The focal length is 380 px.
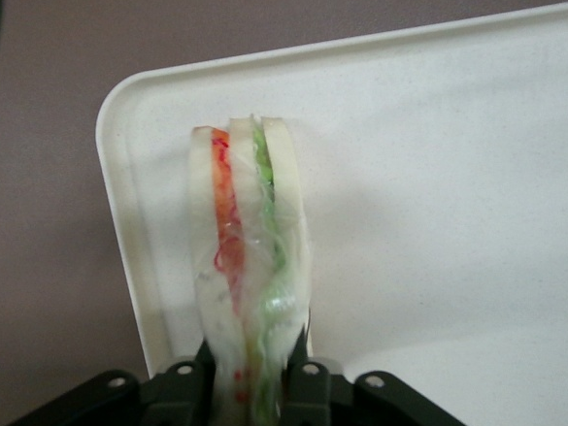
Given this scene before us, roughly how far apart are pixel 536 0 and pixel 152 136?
0.660 feet

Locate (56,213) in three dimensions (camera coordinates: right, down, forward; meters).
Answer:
(-0.132, 0.001, 0.219)

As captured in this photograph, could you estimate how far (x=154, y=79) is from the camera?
0.196 m

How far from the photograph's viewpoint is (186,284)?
0.216 metres

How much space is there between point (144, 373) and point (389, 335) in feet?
0.498

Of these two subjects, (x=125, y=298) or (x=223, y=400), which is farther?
(x=125, y=298)

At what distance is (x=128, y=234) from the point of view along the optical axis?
0.690 ft

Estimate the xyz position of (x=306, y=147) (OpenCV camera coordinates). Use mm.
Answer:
(12, -35, 198)

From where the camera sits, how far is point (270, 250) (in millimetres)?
135

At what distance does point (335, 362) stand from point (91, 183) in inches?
6.76

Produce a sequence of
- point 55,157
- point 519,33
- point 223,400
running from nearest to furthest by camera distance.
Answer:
1. point 223,400
2. point 519,33
3. point 55,157

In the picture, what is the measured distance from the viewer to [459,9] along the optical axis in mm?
183

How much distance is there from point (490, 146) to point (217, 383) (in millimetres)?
171

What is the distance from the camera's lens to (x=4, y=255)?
0.226m

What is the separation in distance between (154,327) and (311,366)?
135 mm

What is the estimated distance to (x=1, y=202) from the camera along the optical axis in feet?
0.723

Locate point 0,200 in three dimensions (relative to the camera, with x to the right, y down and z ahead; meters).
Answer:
(-0.166, -0.007, 0.220)

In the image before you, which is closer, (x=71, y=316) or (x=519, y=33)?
(x=519, y=33)

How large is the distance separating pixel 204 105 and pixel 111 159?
59 mm

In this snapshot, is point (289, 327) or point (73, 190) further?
point (73, 190)

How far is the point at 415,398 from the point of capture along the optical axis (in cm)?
10.0

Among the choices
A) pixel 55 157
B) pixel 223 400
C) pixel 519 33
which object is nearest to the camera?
pixel 223 400

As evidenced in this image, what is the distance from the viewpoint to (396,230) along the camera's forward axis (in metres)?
0.202
